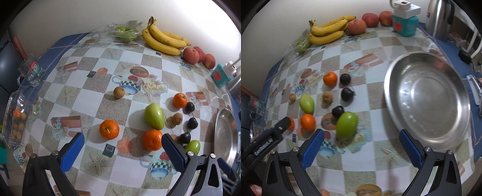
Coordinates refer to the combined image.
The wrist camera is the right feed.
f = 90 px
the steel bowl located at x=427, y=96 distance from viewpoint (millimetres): 163
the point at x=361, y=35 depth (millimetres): 271
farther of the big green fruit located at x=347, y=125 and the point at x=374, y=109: point at x=374, y=109
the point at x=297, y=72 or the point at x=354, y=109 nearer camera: point at x=354, y=109
